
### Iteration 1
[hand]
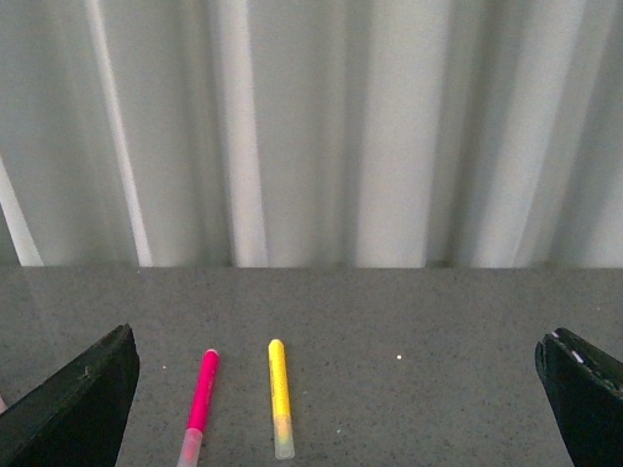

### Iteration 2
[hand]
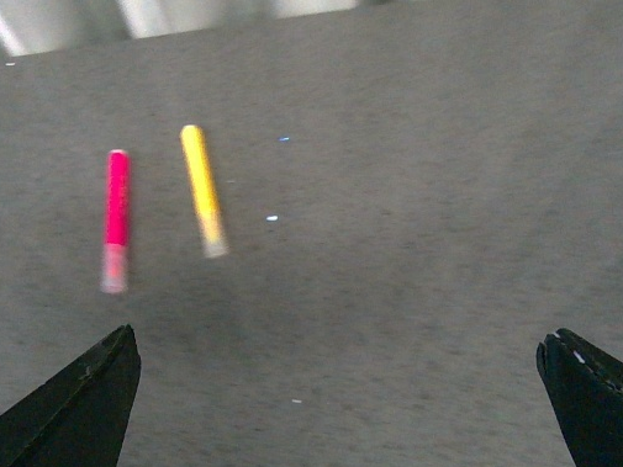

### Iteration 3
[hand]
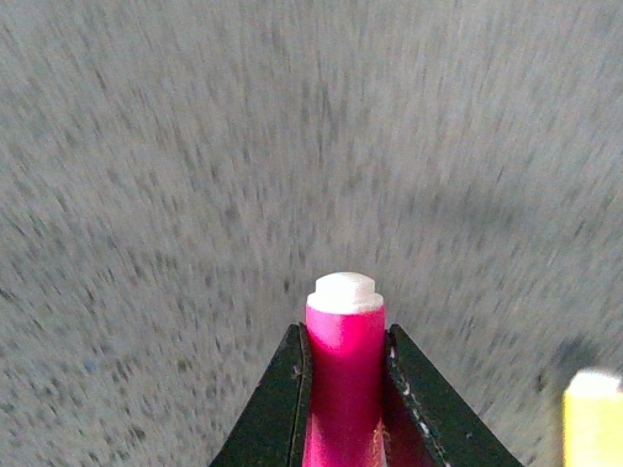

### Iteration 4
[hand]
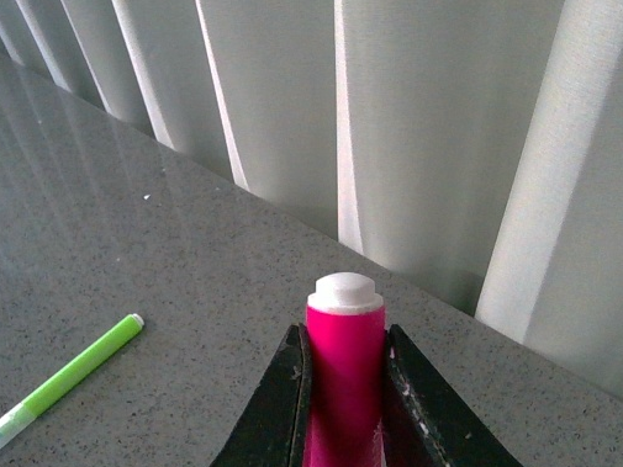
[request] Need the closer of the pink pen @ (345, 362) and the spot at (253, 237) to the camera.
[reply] the pink pen @ (345, 362)
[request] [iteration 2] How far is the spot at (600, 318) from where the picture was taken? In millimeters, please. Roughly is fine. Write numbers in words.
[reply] three hundred forty-five millimetres
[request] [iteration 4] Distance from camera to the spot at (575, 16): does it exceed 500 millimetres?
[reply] nope
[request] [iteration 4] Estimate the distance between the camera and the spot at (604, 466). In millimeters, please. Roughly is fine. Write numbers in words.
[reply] two hundred ninety-four millimetres
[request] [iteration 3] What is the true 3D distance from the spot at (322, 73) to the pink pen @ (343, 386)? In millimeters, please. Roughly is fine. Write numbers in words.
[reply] one hundred forty-seven millimetres
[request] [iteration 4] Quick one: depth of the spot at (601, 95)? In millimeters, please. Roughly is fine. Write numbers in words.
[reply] two hundred twenty-one millimetres
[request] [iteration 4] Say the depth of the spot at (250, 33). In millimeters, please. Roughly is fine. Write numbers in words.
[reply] three hundred ninety-eight millimetres
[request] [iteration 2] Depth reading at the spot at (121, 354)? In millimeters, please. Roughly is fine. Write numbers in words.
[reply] ninety-one millimetres
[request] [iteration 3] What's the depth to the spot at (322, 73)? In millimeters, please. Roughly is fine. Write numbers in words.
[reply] two hundred one millimetres
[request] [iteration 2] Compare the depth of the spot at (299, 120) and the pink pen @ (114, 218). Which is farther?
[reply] the spot at (299, 120)
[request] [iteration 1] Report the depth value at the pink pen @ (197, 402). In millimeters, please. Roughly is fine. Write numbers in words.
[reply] four hundred thirty-nine millimetres
